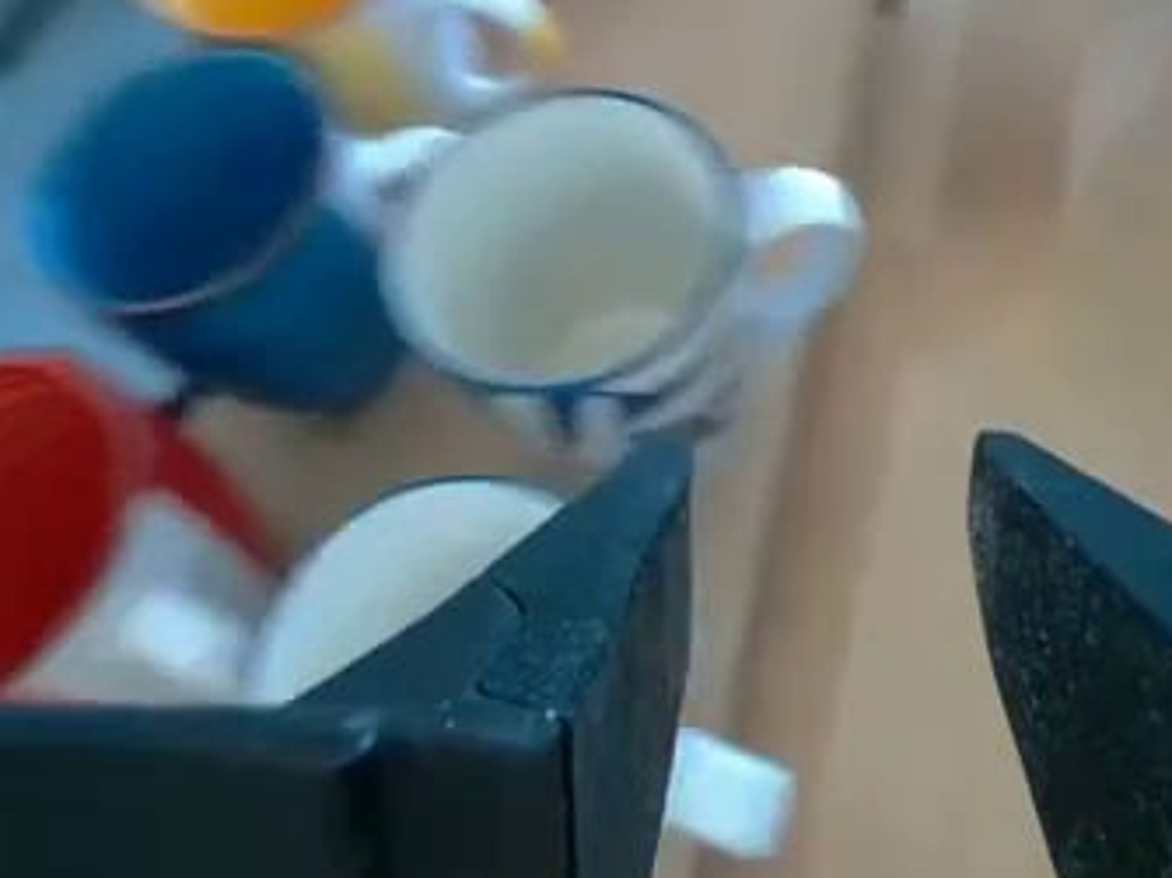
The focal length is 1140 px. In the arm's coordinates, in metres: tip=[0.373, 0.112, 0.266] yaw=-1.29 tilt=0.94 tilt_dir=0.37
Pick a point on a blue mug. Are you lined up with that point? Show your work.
Blue mug: at (190, 232)
Going straight down, the gripper lands at: (875, 842)
Error right in the image ≈ -0.192 m
Error up in the image ≈ 0.155 m
Image right, in the arm's axes = (cos(yaw), sin(yaw)) = (cos(-1.29), sin(-1.29)) = (0.277, -0.961)
Image up, in the arm's axes = (-sin(yaw), cos(yaw)) = (0.961, 0.277)
Move = error right × image right + error up × image up = -0.192 × (0.277, -0.961) + 0.155 × (0.961, 0.277) = (0.096, 0.227) m
Target = tip + move = (0.373, 0.112) + (0.096, 0.227) = (0.469, 0.339) m
Length of the move = √(0.096² + 0.227²) = 0.246 m
Lined up (within 0.02 m)? 0.246 ≥ 0.02, so no
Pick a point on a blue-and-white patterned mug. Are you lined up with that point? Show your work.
Blue-and-white patterned mug: at (599, 264)
Going straight down, the gripper lands at: (875, 842)
Error right in the image ≈ -0.059 m
Error up in the image ≈ 0.117 m
Image right, in the arm's axes = (cos(yaw), sin(yaw)) = (cos(-1.29), sin(-1.29)) = (0.277, -0.961)
Image up, in the arm's axes = (-sin(yaw), cos(yaw)) = (0.961, 0.277)
Move = error right × image right + error up × image up = -0.059 × (0.277, -0.961) + 0.117 × (0.961, 0.277) = (0.096, 0.089) m
Target = tip + move = (0.373, 0.112) + (0.096, 0.089) = (0.469, 0.201) m
Length of the move = √(0.096² + 0.089²) = 0.131 m
Lined up (within 0.02 m)? 0.131 ≥ 0.02, so no
